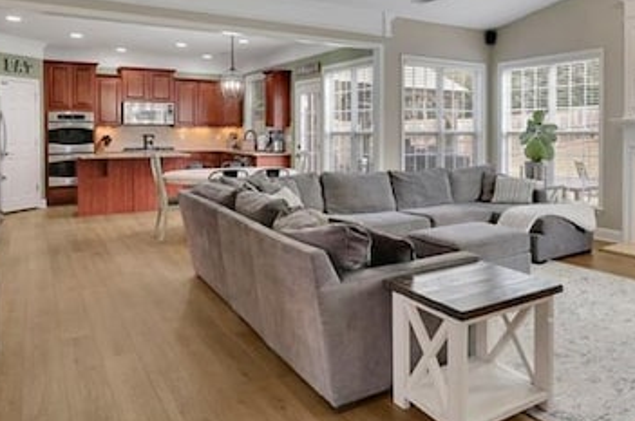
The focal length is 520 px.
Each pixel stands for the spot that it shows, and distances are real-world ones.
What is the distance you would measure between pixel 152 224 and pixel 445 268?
5889 mm

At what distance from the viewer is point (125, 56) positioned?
1015cm

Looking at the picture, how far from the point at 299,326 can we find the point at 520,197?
12.3 feet

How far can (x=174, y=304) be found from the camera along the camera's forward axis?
434 cm

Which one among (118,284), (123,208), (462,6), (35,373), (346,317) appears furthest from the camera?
(123,208)

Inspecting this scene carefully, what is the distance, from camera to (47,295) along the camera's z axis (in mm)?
4728

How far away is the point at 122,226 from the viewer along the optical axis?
25.5ft

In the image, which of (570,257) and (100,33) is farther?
(100,33)

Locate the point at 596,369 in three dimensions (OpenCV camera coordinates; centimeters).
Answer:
(154, 87, 273)

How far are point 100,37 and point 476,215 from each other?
656 centimetres

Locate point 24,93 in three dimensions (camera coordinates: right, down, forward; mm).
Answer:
(-4620, -1979, 9188)

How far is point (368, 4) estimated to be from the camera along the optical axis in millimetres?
5999

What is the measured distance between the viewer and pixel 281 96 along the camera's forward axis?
30.5ft

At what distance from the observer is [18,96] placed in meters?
9.11

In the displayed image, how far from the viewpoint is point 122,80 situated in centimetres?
1024

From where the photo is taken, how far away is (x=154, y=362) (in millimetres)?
3309

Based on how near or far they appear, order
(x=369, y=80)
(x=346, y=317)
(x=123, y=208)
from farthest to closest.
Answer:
(x=123, y=208), (x=369, y=80), (x=346, y=317)

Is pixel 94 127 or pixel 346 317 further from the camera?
pixel 94 127

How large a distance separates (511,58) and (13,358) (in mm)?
6223

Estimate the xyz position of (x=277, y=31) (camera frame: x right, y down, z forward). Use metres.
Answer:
(-0.41, -2.00, 5.70)

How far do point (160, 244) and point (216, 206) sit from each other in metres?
2.76

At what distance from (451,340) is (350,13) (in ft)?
16.3

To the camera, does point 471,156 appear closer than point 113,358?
No
